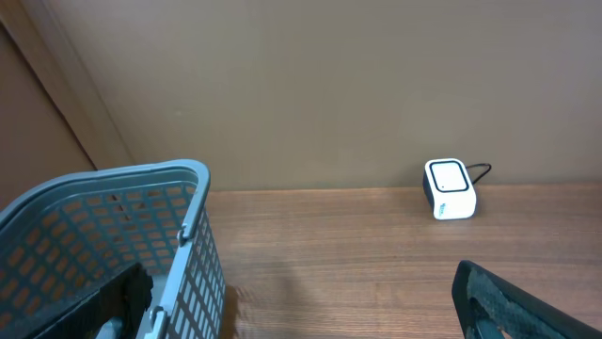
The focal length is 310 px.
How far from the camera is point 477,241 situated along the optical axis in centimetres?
62.8

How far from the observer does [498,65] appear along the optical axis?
0.607 meters

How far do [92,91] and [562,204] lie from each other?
1119mm

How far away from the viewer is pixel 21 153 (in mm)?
575

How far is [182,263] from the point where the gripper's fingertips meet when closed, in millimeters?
281

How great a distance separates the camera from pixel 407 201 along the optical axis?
74.5 cm

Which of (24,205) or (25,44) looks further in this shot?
(25,44)

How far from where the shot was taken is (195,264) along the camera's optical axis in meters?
0.395

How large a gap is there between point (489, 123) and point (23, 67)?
98.6 centimetres

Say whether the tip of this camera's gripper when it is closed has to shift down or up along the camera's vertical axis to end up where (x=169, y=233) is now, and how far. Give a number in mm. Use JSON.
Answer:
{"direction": "down", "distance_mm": 81}

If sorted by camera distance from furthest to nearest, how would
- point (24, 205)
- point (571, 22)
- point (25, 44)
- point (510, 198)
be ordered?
1. point (510, 198)
2. point (25, 44)
3. point (571, 22)
4. point (24, 205)

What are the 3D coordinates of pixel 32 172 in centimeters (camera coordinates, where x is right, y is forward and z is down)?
(-53.0, 59.4, 0.5)

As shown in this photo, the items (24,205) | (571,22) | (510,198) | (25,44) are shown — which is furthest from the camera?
(510,198)

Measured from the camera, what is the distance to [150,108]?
2.440 ft

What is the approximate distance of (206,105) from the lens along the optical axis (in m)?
0.725

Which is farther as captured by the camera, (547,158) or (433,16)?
(547,158)

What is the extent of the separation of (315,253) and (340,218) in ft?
0.376

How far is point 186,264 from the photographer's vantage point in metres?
0.334

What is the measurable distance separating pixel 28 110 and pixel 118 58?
201mm

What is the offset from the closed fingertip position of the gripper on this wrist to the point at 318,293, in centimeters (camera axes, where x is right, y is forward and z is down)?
(3.2, 48.5, 20.1)

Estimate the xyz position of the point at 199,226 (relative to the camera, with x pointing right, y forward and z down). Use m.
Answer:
(-0.147, 0.438, 0.081)

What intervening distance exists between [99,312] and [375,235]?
25.47 inches

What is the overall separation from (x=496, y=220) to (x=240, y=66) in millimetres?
654

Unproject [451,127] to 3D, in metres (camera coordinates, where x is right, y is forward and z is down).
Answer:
(0.342, 0.696, -0.097)

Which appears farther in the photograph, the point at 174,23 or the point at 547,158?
the point at 547,158

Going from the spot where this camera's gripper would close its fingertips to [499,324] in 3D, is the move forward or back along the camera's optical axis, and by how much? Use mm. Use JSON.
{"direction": "back", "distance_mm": 21}

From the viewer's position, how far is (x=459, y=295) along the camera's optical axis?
0.300ft
